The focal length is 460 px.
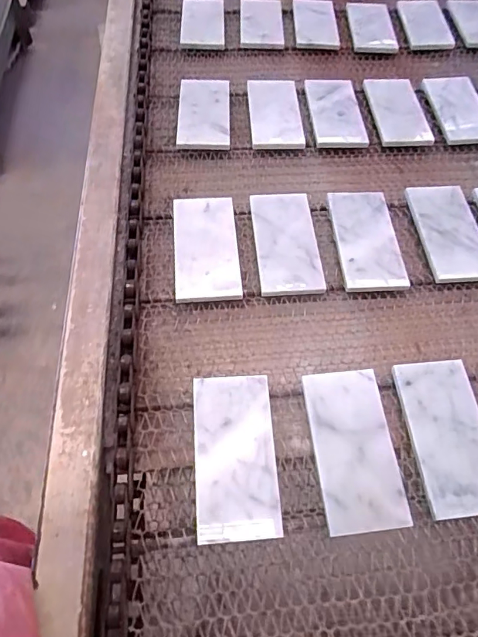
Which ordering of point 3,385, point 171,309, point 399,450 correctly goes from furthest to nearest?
point 3,385, point 171,309, point 399,450

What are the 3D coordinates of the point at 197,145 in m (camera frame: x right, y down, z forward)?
(-0.062, -0.258, 0.677)

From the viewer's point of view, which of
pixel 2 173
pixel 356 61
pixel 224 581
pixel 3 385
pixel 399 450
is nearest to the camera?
pixel 224 581

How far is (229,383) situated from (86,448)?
15.4 cm

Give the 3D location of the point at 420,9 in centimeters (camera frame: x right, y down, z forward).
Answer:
(38.0, -64.7, 93.0)

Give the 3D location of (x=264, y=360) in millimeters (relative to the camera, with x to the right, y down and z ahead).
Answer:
(30, 48, 527)

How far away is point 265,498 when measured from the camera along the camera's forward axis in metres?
0.437

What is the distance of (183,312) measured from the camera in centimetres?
54.8

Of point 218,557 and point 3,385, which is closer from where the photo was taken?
point 218,557

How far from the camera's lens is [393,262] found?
0.573 meters

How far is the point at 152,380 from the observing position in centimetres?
50.8

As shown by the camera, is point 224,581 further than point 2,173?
No

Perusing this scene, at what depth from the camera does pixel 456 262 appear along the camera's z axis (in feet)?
1.924

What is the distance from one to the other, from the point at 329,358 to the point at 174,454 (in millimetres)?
201

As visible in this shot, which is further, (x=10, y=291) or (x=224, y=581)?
(x=10, y=291)

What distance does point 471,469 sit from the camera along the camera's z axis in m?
0.457

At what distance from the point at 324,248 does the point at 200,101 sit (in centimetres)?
32.7

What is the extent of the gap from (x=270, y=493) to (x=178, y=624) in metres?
0.133

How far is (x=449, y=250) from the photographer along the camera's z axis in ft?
1.960

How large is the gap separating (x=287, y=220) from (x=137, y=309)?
0.226m

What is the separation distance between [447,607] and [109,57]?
0.911 meters

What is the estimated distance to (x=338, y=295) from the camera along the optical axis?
0.579 meters

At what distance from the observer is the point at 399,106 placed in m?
0.755
